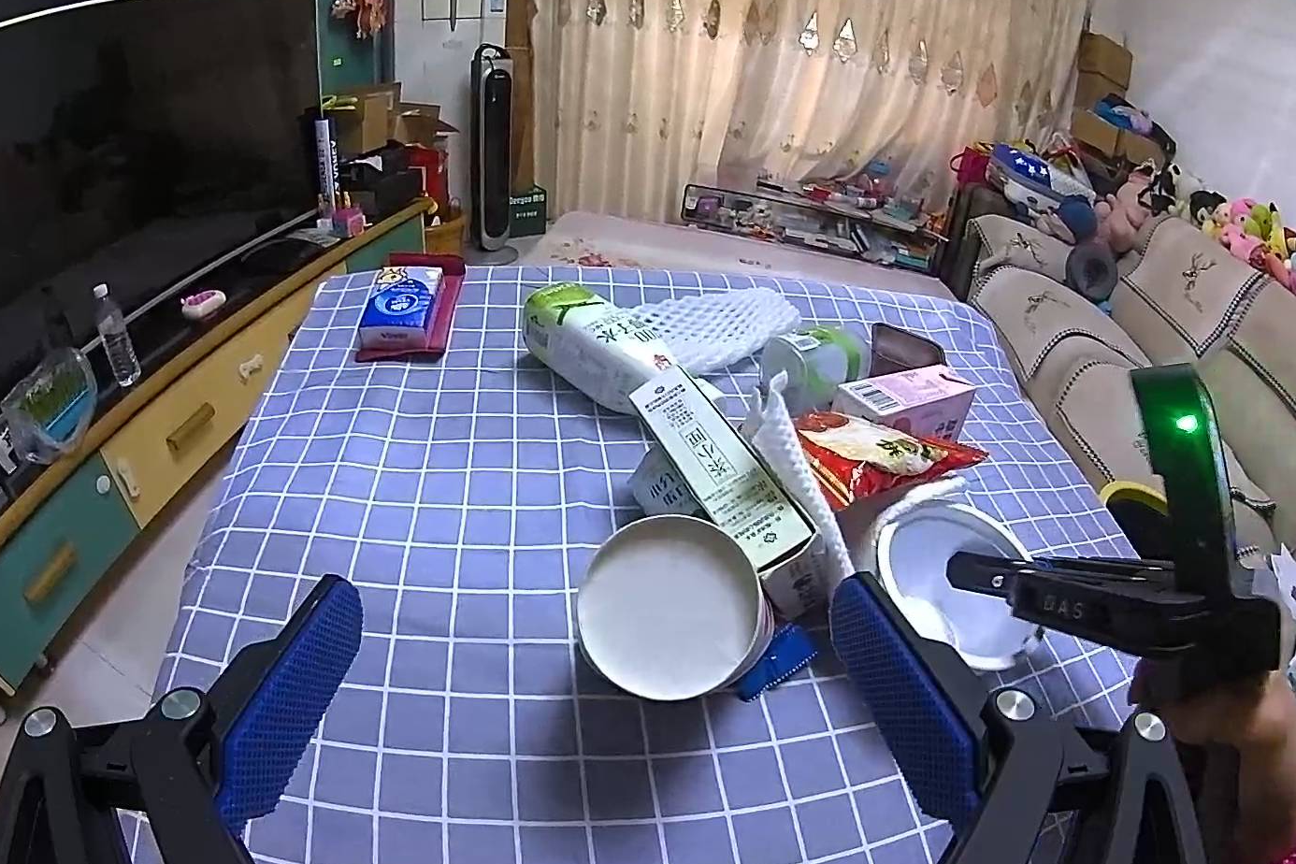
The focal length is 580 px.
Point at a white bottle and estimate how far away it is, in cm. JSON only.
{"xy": [107, 316], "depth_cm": 87.7}
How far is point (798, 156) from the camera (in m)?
2.513
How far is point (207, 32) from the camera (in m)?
1.032
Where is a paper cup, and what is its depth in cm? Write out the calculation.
Pixel: (673, 612)
Edge pixels: (579, 644), (755, 574)
Span in the image = √((755 - 579)² + (644 - 574)²) = 189 px
Physical span ≈ 5.3 cm
Depth = focal length · physical span / span in the image = 580 · 5.3 / 189 = 16.3 cm
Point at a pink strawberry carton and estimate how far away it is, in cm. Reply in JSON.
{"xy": [928, 401], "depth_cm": 31.3}
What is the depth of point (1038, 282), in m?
1.516
